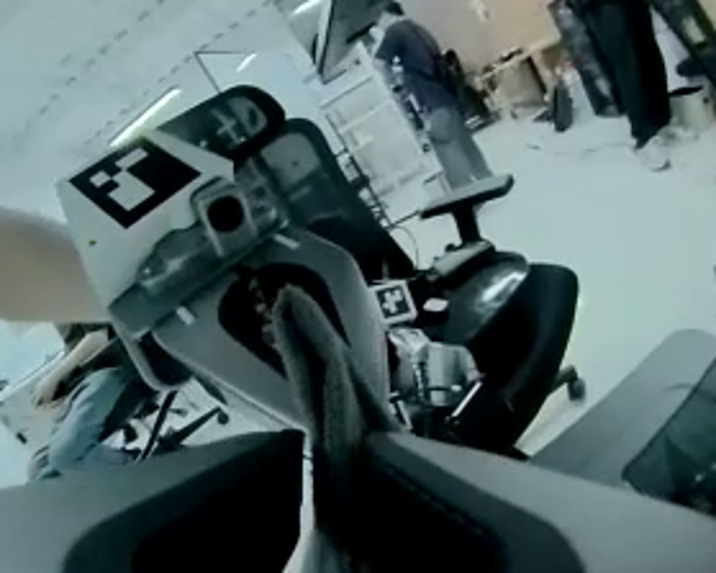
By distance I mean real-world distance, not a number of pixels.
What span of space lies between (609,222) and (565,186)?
652 millimetres

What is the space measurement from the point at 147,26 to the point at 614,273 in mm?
3972

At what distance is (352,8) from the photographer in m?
0.30

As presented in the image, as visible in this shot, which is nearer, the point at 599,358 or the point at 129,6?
the point at 599,358

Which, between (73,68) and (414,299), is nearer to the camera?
(414,299)

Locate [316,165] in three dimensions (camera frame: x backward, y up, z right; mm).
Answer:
(-958, 309, -104)

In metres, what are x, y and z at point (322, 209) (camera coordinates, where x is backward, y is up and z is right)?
(-0.946, 0.190, -0.089)

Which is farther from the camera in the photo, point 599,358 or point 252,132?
point 599,358

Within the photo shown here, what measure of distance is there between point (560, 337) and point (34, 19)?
3.46 meters

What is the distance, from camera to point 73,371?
4.073 feet

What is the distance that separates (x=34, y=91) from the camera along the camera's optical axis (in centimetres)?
255.9

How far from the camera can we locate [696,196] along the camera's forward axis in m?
1.36

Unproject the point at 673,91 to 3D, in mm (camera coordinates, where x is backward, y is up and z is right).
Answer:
(-1565, 963, 1664)

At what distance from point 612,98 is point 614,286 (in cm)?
221.3

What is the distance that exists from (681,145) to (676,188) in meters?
0.46

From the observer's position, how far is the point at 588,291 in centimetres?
135.9

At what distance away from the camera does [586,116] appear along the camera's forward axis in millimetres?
2942

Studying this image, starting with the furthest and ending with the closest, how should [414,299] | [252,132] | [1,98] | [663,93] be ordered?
1. [1,98]
2. [663,93]
3. [252,132]
4. [414,299]

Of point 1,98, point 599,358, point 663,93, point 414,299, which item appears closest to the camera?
point 414,299

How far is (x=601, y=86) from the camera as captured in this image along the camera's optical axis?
2.59 meters

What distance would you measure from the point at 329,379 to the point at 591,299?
1.49 meters

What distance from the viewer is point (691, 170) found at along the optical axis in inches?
58.98

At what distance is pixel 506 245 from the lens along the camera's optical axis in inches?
79.15
